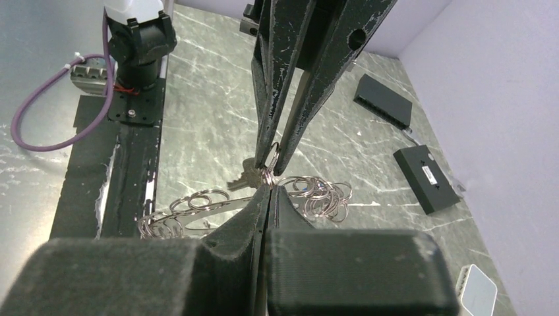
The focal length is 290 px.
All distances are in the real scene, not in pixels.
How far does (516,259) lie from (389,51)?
0.678 metres

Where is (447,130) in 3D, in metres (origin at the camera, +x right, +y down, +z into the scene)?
(0.443, -0.071, 0.774)

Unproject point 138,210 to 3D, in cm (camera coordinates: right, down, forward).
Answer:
(-21.6, 8.0, 41.9)

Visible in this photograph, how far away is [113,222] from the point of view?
15.69 inches

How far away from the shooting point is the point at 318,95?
14.5 cm

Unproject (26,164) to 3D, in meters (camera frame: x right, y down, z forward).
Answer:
(-0.360, 0.011, 0.394)

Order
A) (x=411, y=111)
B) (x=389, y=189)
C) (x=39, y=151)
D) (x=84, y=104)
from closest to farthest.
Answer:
(x=39, y=151) < (x=84, y=104) < (x=389, y=189) < (x=411, y=111)

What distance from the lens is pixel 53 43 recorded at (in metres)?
0.502

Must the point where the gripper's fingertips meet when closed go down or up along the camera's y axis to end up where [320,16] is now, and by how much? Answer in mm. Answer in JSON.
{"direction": "up", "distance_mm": 88}

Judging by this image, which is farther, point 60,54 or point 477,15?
point 477,15

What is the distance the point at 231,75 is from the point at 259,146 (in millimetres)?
513

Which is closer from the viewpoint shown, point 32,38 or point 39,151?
point 39,151

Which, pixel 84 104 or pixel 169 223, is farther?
pixel 84 104

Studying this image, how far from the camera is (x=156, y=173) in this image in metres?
0.458

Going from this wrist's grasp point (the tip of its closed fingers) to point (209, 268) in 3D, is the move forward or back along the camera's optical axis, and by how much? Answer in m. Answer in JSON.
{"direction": "back", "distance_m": 0.110}

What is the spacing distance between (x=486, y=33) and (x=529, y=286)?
586 millimetres

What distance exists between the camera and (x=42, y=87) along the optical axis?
1.484 feet

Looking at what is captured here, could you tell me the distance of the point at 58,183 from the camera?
39.6 centimetres

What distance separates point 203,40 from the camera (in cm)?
64.8

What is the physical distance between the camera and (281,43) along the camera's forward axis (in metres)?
0.135

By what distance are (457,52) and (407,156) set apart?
0.346m

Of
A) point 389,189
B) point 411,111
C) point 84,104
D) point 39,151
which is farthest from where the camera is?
point 411,111

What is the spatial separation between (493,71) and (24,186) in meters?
0.934

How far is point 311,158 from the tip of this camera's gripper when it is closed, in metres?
0.446

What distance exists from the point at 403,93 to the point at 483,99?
20.9 cm

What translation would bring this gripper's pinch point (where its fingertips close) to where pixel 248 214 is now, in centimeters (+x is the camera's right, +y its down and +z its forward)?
(-0.7, 0.2, -4.7)

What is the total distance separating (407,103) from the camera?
0.780 metres
